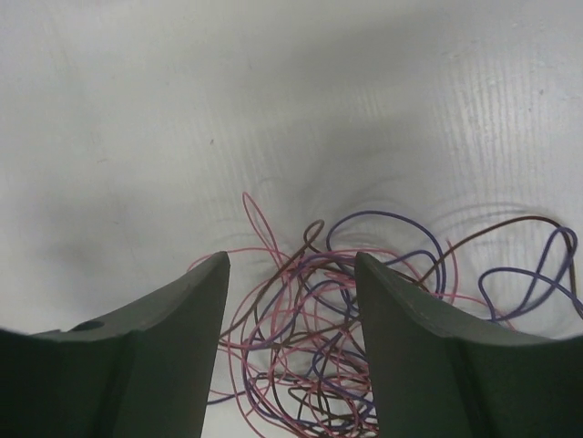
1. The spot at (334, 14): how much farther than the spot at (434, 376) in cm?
11.7
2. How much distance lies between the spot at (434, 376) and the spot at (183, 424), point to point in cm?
6.5
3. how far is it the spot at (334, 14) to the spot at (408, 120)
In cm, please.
6.7
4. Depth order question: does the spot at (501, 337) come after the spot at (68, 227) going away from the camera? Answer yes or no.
no
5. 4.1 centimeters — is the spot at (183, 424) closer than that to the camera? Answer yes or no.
no
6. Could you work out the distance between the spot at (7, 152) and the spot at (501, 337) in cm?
34.6
